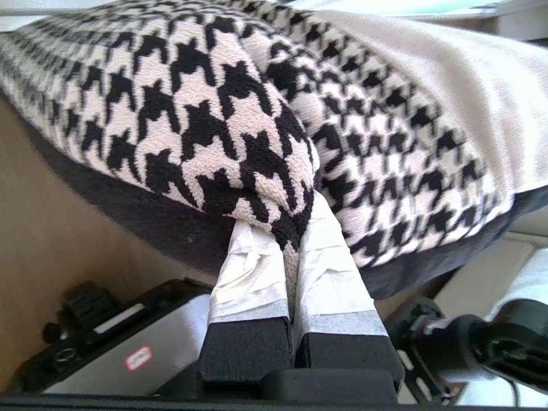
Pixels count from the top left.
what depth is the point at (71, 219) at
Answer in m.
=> around 0.618 metres
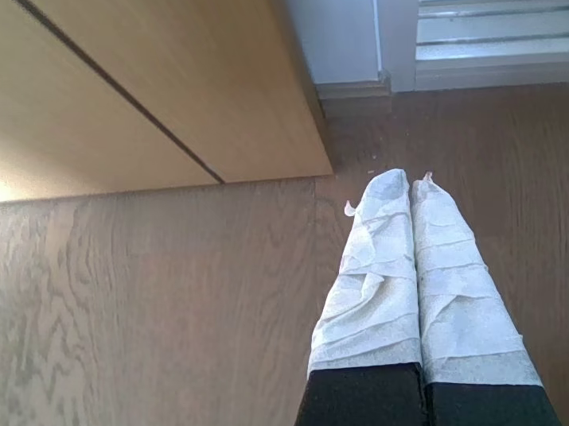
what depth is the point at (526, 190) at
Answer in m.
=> around 0.665 metres
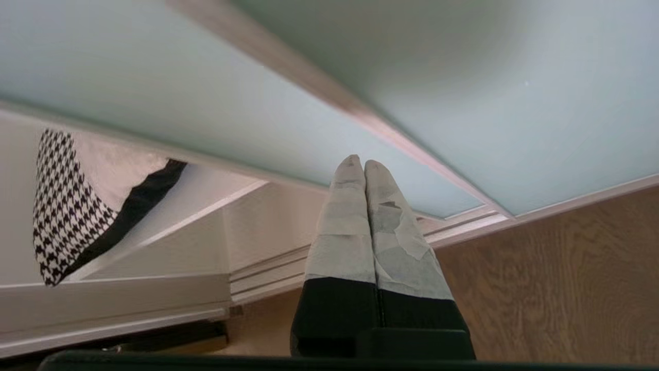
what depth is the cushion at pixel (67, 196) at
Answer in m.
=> around 0.506 metres
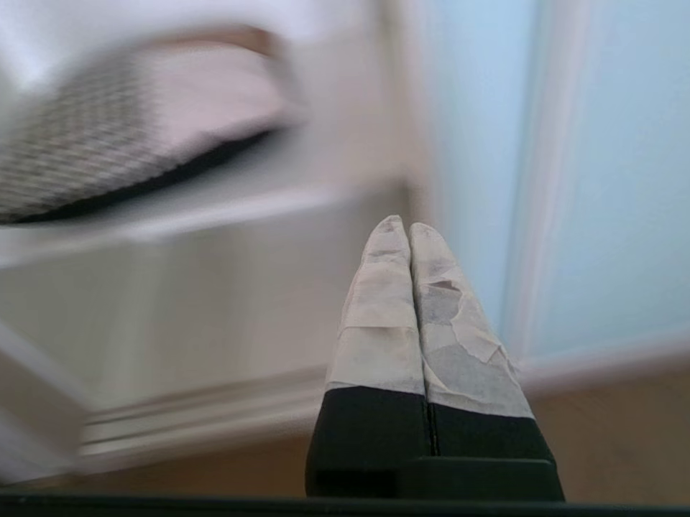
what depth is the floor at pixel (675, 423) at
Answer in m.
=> around 0.824 metres
